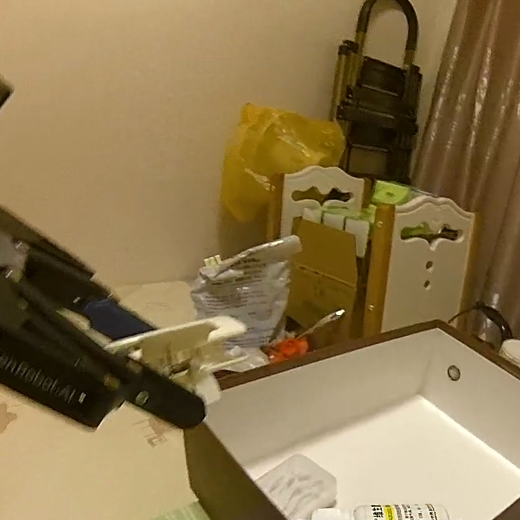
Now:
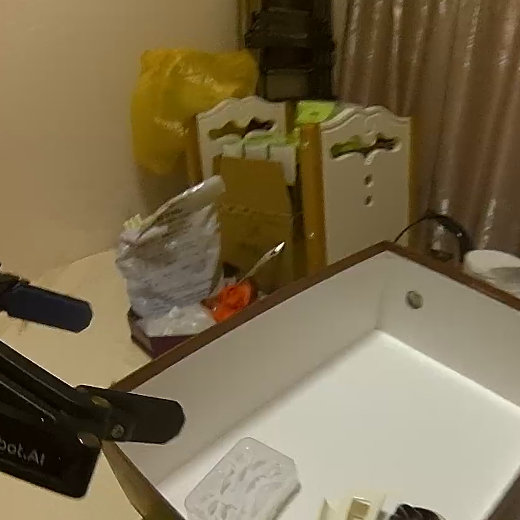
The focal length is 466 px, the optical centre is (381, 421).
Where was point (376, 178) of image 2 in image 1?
[436, 265]
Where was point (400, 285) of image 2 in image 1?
[444, 359]
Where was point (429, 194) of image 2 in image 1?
[482, 287]
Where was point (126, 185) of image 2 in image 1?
[207, 225]
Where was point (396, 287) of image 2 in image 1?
[440, 360]
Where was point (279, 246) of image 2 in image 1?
[340, 312]
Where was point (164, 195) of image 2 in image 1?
[243, 242]
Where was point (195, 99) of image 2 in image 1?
[284, 159]
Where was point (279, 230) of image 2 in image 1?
[342, 297]
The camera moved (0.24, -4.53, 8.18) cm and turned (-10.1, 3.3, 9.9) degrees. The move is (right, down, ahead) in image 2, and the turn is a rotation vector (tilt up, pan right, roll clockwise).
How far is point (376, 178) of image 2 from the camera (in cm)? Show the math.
Match in image 1: (436, 265)
Lens distortion: too large to triangulate
Estimated depth: about 101.6 cm
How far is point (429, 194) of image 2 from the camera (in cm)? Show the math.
Match in image 1: (482, 287)
Lens distortion: too large to triangulate
Estimated depth: about 149.0 cm
